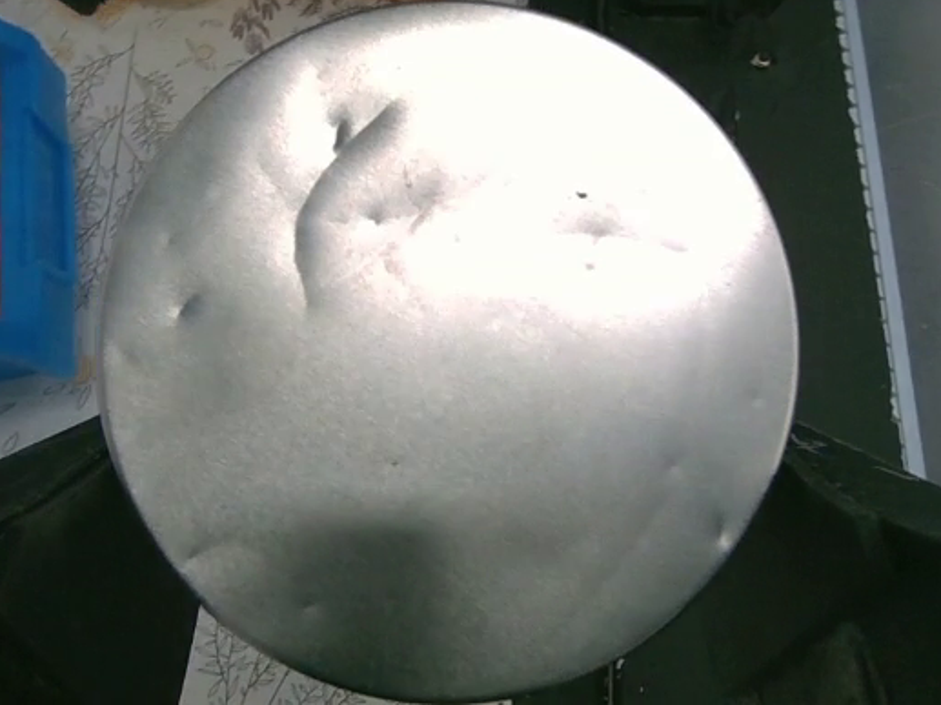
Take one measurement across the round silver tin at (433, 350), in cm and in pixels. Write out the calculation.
Real span ~ 8.0 cm
Edge pixels: (105, 330), (793, 373)
Span in pixels = sqrt((793 - 105)**2 + (373 - 330)**2) = 689 px
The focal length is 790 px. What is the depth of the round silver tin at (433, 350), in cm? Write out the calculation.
Depth = focal length * real span / span in pixels = 790 * 8.0 / 689 = 9.2 cm
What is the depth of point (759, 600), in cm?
10.4
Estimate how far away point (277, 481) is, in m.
0.086
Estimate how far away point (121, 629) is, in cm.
9.7
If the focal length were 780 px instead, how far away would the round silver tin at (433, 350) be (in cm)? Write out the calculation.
Depth = focal length * real span / span in pixels = 780 * 8.0 / 689 = 9.1 cm
